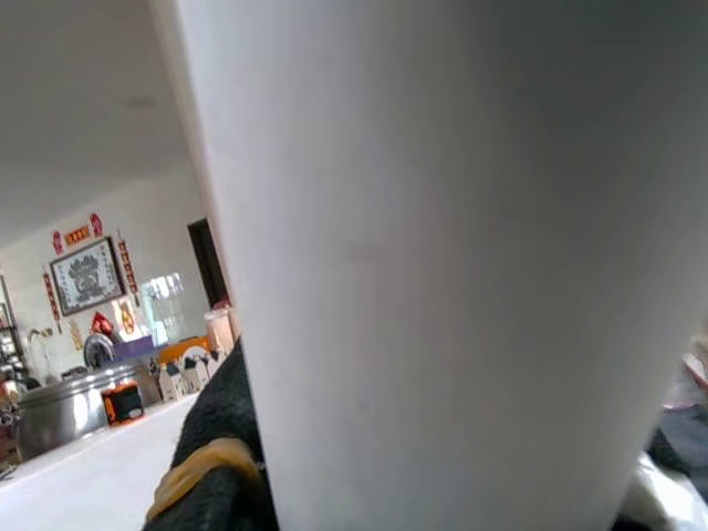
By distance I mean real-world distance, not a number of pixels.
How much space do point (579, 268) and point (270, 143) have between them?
0.04 meters

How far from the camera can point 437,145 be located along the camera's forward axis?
4.8 centimetres

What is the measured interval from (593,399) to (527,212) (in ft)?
0.09

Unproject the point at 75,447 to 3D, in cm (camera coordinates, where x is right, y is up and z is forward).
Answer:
(-51.3, -34.9, 81.1)

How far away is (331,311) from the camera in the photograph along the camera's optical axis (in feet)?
0.18

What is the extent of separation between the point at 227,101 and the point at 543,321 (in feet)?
0.15

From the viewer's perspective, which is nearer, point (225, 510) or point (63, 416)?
point (225, 510)

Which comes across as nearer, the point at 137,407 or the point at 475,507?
the point at 475,507

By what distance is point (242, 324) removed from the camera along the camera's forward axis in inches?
2.52

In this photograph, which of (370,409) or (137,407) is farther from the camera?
(137,407)

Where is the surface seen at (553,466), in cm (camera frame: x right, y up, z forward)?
(2.7, -2.9, 6.1)

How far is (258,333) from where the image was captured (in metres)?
0.06

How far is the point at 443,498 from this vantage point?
61mm

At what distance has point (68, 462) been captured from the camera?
783mm

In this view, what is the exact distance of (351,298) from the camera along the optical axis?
0.05 meters

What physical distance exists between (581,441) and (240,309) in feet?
0.16

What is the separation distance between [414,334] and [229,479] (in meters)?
0.04

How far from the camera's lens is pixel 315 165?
5.1 cm

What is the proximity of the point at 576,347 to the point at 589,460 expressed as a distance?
1.9 centimetres

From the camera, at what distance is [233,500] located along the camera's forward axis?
6.2cm

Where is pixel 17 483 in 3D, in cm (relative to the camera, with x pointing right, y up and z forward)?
(-54.9, -36.9, 72.1)
